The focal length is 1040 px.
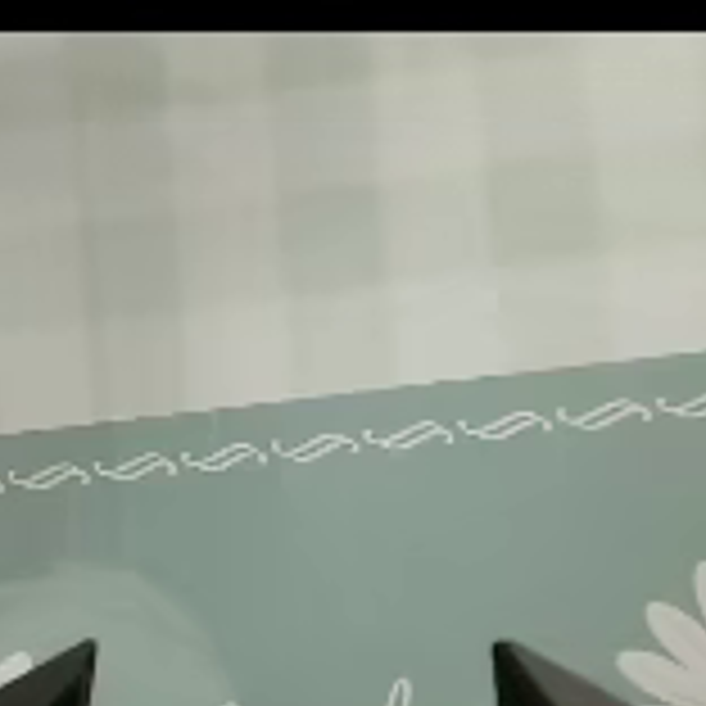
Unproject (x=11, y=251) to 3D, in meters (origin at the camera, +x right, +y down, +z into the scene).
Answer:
(-0.139, -0.042, 0.422)

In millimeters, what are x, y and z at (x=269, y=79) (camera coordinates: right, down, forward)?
(-34, -109, 428)

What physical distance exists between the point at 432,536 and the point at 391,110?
0.167m

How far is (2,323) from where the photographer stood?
16.32 inches

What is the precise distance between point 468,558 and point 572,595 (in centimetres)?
3.9

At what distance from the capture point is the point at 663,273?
0.395 m

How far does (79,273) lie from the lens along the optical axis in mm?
417

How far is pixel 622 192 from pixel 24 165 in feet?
0.778

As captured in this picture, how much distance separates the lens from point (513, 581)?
0.378 m

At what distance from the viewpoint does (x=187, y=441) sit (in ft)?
1.314

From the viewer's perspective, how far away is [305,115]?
423 millimetres

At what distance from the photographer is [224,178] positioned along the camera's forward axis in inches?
16.61

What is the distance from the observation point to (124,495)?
39.8 centimetres

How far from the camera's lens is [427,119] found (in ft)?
1.371

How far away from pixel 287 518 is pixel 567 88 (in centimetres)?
19.5

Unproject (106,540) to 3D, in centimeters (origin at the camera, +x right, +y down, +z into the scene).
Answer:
(-9.6, 7.3, 39.6)

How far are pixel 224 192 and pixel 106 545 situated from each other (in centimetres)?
14.8

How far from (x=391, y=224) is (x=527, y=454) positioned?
0.339ft
